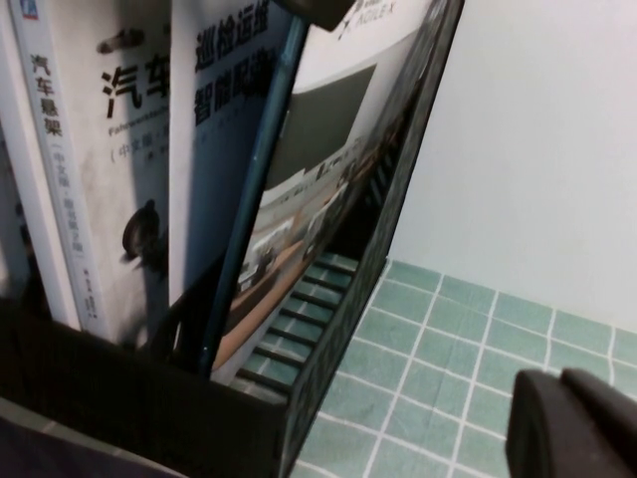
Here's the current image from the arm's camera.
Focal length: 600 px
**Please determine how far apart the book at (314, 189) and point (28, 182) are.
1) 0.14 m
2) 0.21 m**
1) 0.14 m

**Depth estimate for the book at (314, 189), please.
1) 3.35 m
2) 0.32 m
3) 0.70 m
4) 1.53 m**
2) 0.32 m

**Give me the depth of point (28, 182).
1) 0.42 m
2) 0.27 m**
2) 0.27 m

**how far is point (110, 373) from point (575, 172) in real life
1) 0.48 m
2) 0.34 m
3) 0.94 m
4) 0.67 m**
2) 0.34 m

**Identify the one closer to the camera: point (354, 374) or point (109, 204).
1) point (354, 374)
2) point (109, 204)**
2) point (109, 204)

